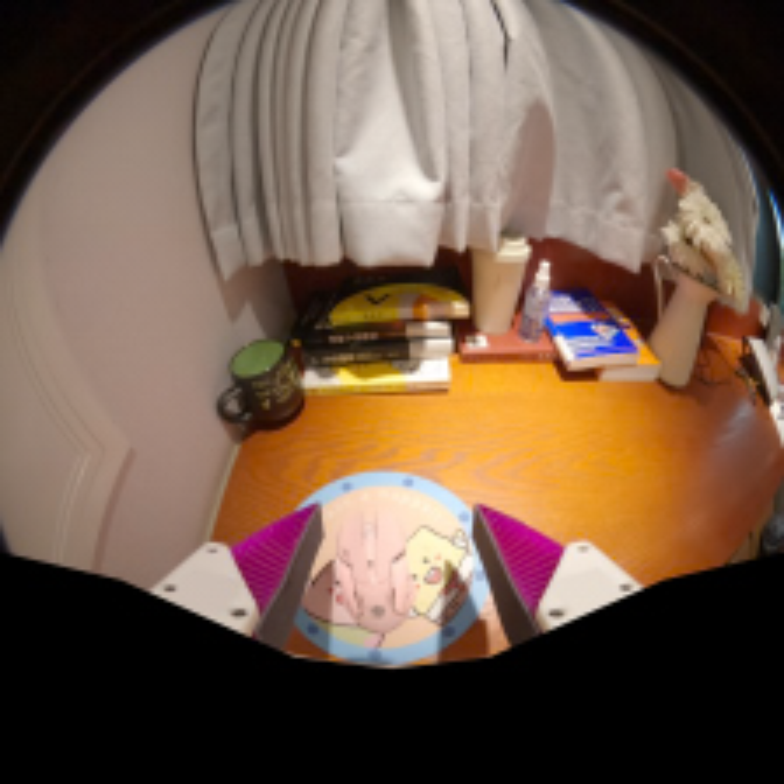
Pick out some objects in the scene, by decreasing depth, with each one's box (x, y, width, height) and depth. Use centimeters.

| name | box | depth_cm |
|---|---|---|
| book | [455, 312, 101, 52] | 46.1 |
| book | [290, 290, 162, 60] | 45.6 |
| book | [326, 266, 143, 60] | 45.3 |
| book | [546, 287, 94, 84] | 43.8 |
| book | [301, 336, 154, 32] | 42.9 |
| book | [301, 357, 151, 39] | 42.6 |
| clear spray bottle | [518, 259, 32, 84] | 40.6 |
| beige tumbler | [472, 238, 60, 94] | 39.8 |
| book | [598, 301, 64, 81] | 38.9 |
| black mug | [217, 340, 87, 94] | 35.8 |
| round cartoon placemat | [294, 472, 196, 193] | 26.8 |
| pink computer mouse | [336, 511, 80, 123] | 22.0 |

